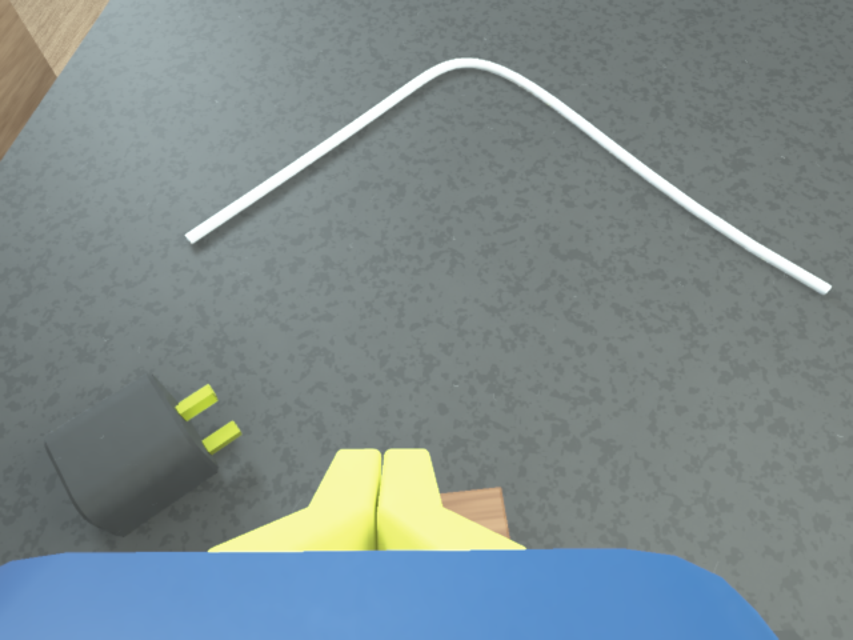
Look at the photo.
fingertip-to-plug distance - 153 mm
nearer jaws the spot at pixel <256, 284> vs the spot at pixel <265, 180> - the spot at pixel <256, 284>
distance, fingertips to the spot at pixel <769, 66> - 421 mm
